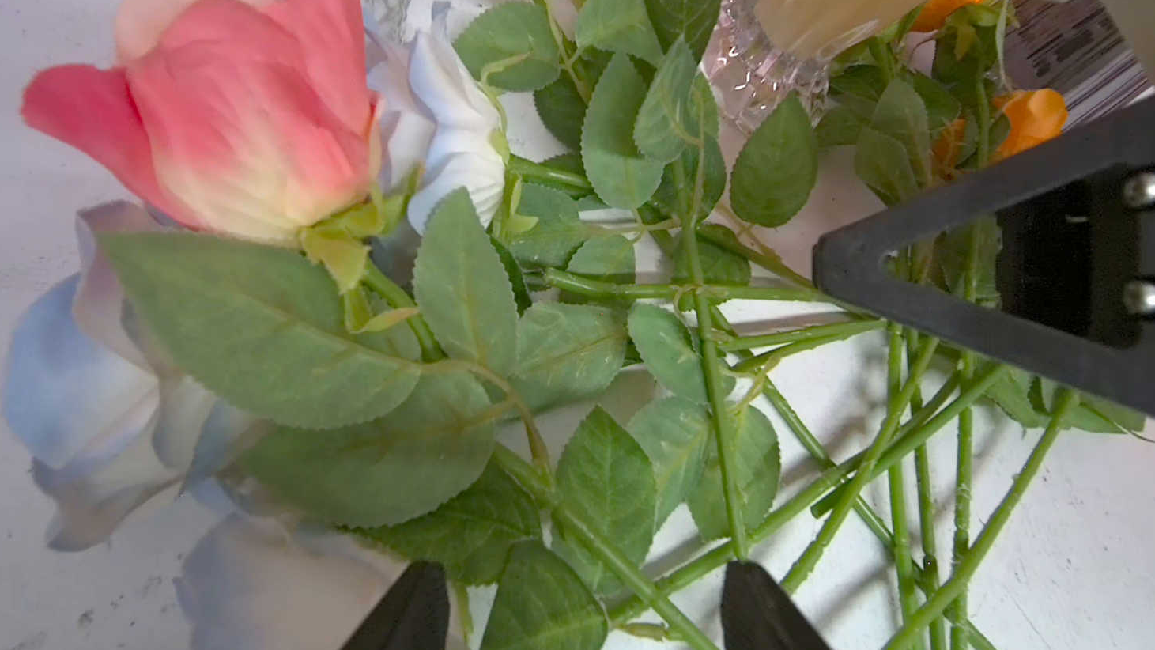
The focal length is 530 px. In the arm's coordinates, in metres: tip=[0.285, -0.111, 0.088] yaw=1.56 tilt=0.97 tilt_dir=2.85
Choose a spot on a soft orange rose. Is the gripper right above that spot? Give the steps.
Soft orange rose: pixel (227, 120)
Spot straight below the gripper: (530, 587)
Offset right in the picture ~ -0.074 m
Offset up in the picture ~ 0.077 m
Picture right, in the arm's axes = (cos(yaw), sin(yaw)) = (cos(1.56), sin(1.56)) = (0.011, 1.000)
Picture up, in the arm's axes = (-sin(yaw), cos(yaw)) = (-1.000, 0.011)
Move = offset right * picture right + offset up * picture up = -0.074 * (0.011, 1.000) + 0.077 * (-1.000, 0.011) = (-0.078, -0.073) m
Target = tip + move = (0.285, -0.111) + (-0.078, -0.073) = (0.207, -0.184) m
Length of the move = sqrt((-0.078)**2 + (-0.073)**2) = 0.107 m
Lined up (within 0.02 m)? 0.107 >= 0.02, so no
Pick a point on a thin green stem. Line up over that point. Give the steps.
Thin green stem: pixel (986, 648)
Spot straight below the gripper: (530, 587)
Offset right in the picture ~ 0.210 m
Offset up in the picture ~ -0.026 m
Picture right, in the arm's axes = (cos(yaw), sin(yaw)) = (cos(1.56), sin(1.56)) = (0.011, 1.000)
Picture up, in the arm's axes = (-sin(yaw), cos(yaw)) = (-1.000, 0.011)
Move = offset right * picture right + offset up * picture up = 0.210 * (0.011, 1.000) + (-0.026) * (-1.000, 0.011) = (0.028, 0.210) m
Target = tip + move = (0.285, -0.111) + (0.028, 0.210) = (0.313, 0.099) m
Length of the move = sqrt(0.028**2 + 0.210**2) = 0.212 m
Lined up already (within 0.02 m)? 0.212 >= 0.02, so no
